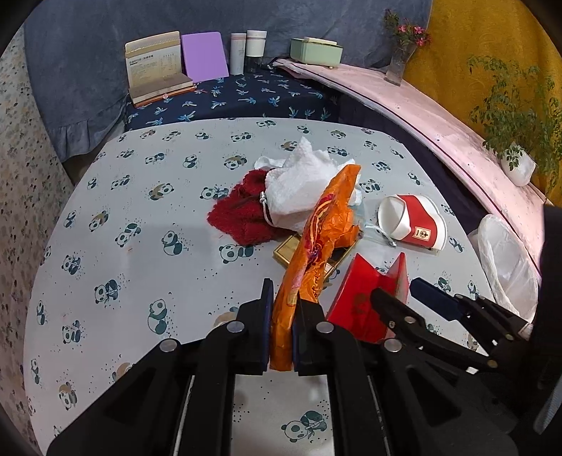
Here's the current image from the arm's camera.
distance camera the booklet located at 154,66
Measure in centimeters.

About 52.5 centimetres.

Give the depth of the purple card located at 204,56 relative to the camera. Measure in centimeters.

About 60.9 centimetres.

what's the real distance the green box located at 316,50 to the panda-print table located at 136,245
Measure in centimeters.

About 89.9 centimetres.

